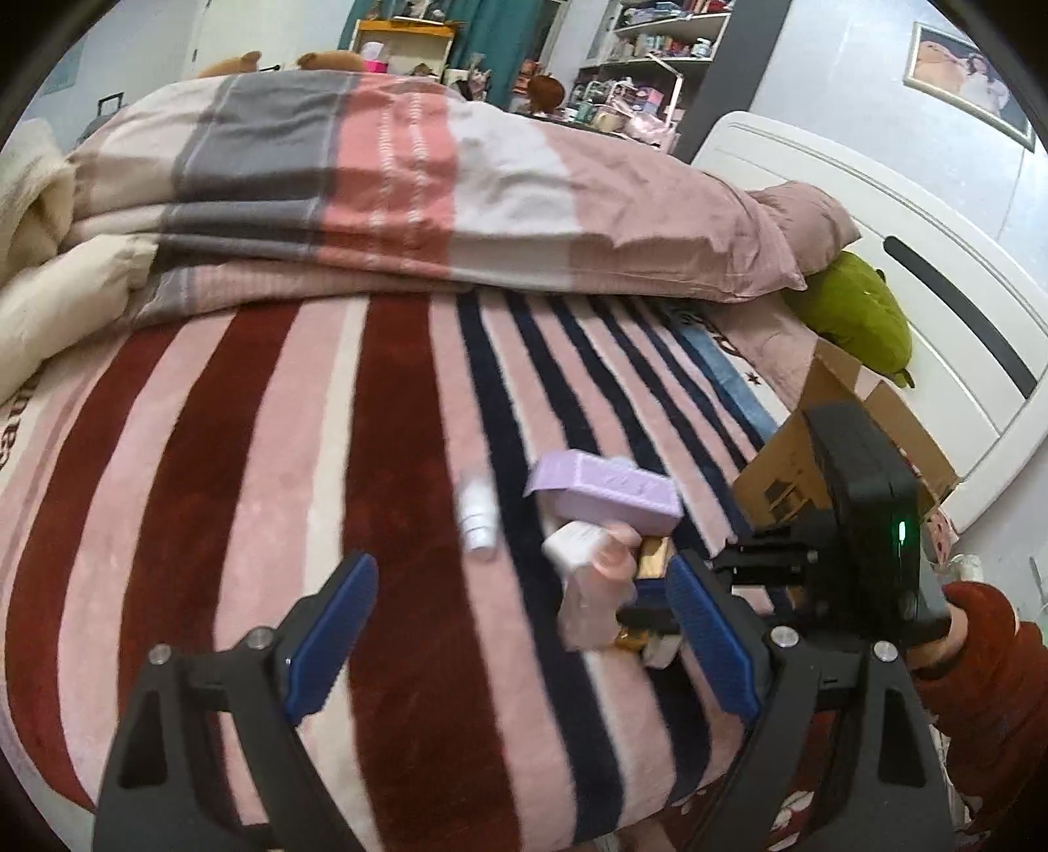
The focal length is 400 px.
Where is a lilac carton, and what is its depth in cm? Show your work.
Position in the image: (580, 486)
Edges: (531, 473), (681, 515)
Size in the image = √((681 − 531)² + (515 − 473)²) = 156 px
Real size ≈ 11.0 cm
Distance = focal length × real size ÷ size in the image = 400 × 11.0 ÷ 156 = 28.2 cm
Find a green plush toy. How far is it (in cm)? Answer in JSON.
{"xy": [849, 306], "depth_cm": 57.4}
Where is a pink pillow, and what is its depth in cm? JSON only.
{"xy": [809, 217], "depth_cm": 51.5}
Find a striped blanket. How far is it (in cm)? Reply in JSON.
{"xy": [190, 474], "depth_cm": 20.7}
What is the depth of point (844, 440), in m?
0.127
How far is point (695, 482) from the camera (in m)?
0.357
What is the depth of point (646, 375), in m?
0.472
